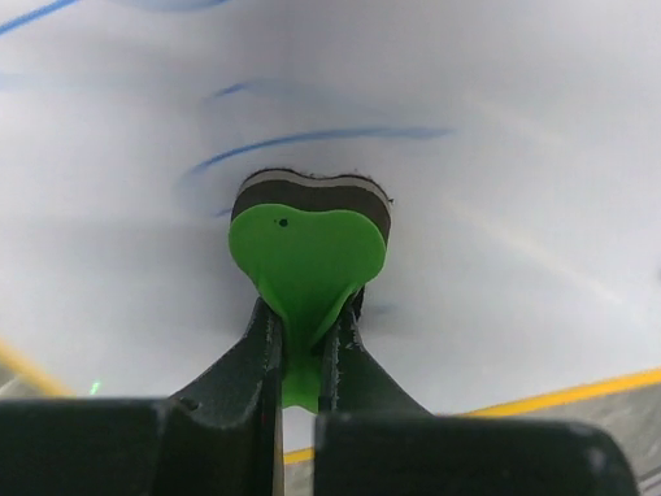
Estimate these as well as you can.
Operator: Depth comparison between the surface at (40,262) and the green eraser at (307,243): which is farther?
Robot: surface at (40,262)
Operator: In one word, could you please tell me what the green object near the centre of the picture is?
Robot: Eraser
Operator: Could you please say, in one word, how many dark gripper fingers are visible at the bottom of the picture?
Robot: Two
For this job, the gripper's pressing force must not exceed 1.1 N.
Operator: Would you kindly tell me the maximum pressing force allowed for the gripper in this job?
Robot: 1.1 N
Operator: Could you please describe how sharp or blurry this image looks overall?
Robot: Somewhat soft and blurry
